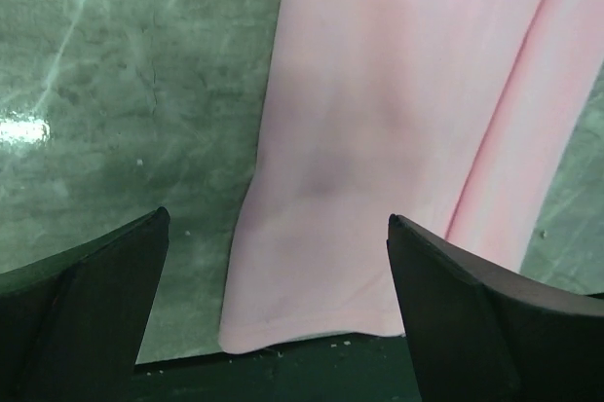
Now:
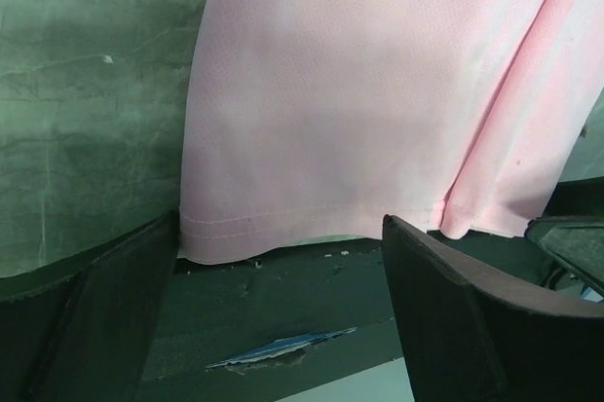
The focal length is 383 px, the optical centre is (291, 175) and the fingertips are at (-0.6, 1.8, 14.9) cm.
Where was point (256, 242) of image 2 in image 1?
[273, 337]
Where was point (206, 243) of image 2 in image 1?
[237, 340]
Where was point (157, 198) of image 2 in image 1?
[211, 311]
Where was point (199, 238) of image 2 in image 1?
[232, 337]
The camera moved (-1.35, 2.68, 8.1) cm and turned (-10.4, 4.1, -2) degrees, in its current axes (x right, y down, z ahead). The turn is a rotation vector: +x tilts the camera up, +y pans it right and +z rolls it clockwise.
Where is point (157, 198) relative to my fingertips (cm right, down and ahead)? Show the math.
Same point in image 1: (211, 311)
Lens distortion: small
Without the rotation = (211, 311) rotated by (10.4, -4.1, 2) degrees = (183, 235)
Shift in y = 235 − 198 = 37 px
Pixels from centre = 235 − 175 = 60 px
Depth = (focal length × move down − pixels from centre × move ahead) ÷ shift = (383 × 2.68 − 60 × 8.1) ÷ 37 = (1026.44 − 486) ÷ 37 = 540.44 ÷ 37 = 14.6 cm
Right of the camera = (x − centre x) × depth ÷ focal length = (157 − 291) × 14.6 ÷ 383 = -5.1 cm
Down from the camera = (y − centre y) × depth ÷ focal length = (198 − 175) × 14.6 ÷ 383 = 0.9 cm
Offset = (right, down, depth) − fingertips = (-5.1, 0.9, 14.6) − (-0.6, 1.8, 14.9) = (-4.5, -0.9, -0.3) cm
Between the fingers? maybe
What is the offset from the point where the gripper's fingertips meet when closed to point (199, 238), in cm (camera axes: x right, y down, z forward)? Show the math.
Same point in image 1: (232, 337)
Lens distortion: small, but there's too little parallax to triangulate reliably
Estimated depth ≈ 15.0 cm
Right of the camera = (x − centre x) × depth ÷ focal length = (199 − 291) × 15.0 ÷ 383 = -3.6 cm
Down from the camera = (y − centre y) × depth ÷ focal length = (238 − 175) × 15.0 ÷ 383 = 2.5 cm
Offset = (right, down, depth) − fingertips = (-3.6, 2.5, 15.0) − (-0.6, 1.8, 14.9) = (-3.0, 0.7, 0.1) cm
Between the fingers? maybe
